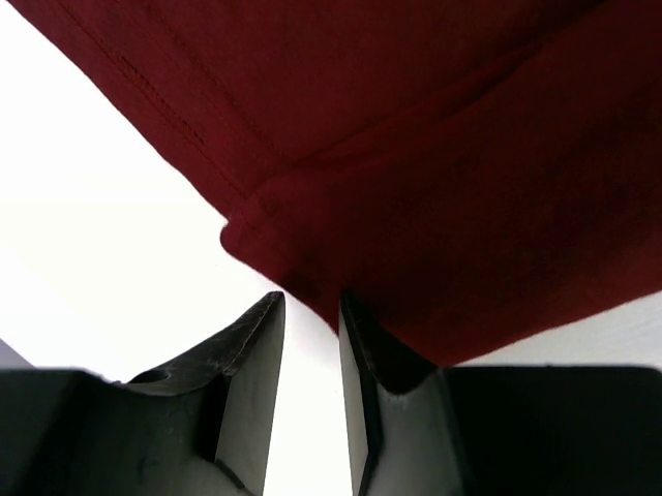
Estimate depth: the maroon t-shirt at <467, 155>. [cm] 11.1
